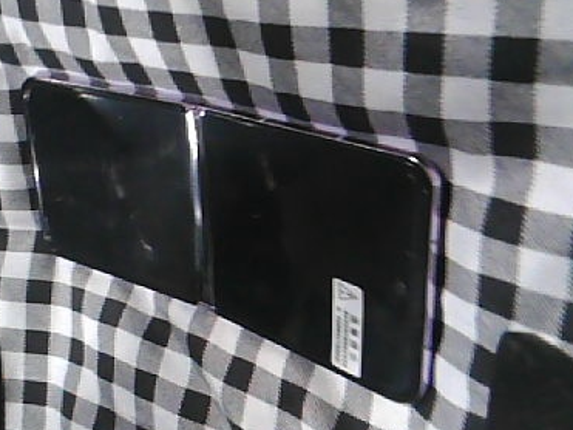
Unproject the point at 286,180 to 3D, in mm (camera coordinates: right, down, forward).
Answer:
(0, -10, 223)

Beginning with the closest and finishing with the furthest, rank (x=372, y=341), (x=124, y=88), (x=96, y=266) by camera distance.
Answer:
(x=372, y=341)
(x=124, y=88)
(x=96, y=266)

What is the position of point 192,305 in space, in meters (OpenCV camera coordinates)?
(-0.033, 0.032, 0.271)

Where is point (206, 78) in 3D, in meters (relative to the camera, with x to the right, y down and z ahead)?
(-0.024, -0.042, 0.232)

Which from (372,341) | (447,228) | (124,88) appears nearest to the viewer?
(447,228)

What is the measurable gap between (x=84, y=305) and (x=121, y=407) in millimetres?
43

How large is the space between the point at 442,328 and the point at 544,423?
107 mm

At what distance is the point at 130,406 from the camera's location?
0.276m

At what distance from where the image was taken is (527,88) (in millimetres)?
171

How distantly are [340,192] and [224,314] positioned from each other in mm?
74

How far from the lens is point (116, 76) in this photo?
0.840ft

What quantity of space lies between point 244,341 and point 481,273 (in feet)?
0.307

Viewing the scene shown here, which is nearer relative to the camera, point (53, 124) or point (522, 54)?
point (522, 54)

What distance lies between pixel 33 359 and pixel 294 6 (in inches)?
7.49

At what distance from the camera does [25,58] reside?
0.276 meters

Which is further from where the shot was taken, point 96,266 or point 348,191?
point 96,266

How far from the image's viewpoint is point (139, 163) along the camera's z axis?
0.853ft

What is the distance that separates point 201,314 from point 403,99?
0.117 meters

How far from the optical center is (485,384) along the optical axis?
201 millimetres

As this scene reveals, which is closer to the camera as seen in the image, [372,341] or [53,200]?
[372,341]

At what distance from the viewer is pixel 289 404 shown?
0.243 m

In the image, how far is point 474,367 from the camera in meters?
0.203

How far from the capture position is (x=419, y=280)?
0.206 meters
